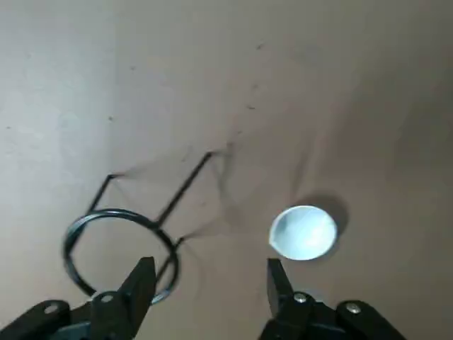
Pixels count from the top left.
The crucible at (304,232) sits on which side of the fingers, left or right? right
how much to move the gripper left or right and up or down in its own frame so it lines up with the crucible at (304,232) right: 92 millimetres, down: 30 millimetres
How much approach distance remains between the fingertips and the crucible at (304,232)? 144 millimetres
